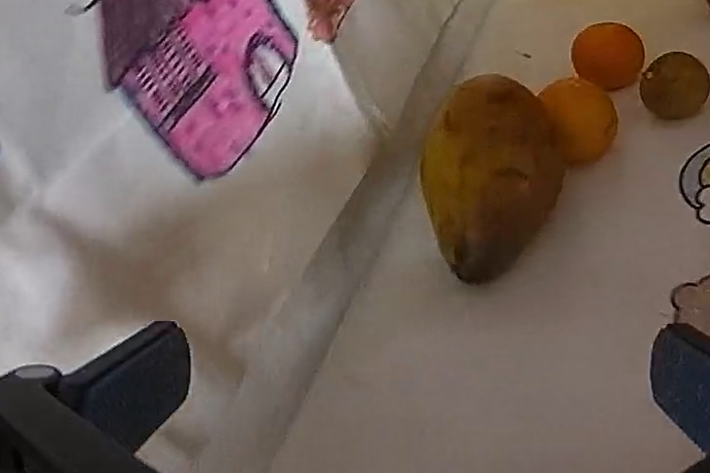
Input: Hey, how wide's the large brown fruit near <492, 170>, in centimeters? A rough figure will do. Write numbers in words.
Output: five centimetres
